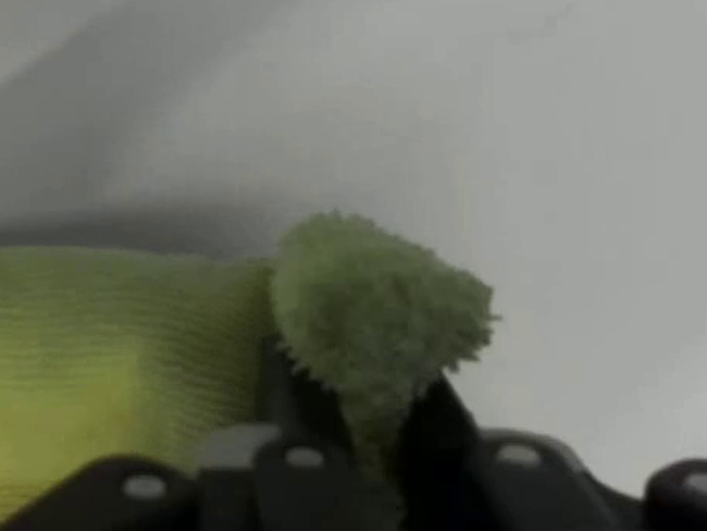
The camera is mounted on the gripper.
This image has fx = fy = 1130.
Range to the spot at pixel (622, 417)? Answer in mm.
Roughly 309 mm
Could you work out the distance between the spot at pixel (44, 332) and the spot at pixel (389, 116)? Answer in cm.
Roughly 10.5 cm
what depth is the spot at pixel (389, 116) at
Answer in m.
Roughly 0.266 m
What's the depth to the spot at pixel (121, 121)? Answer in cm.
Roughly 24.5 cm
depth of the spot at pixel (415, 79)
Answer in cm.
Roughly 26.6 cm
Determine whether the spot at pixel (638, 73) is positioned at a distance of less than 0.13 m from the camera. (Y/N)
N
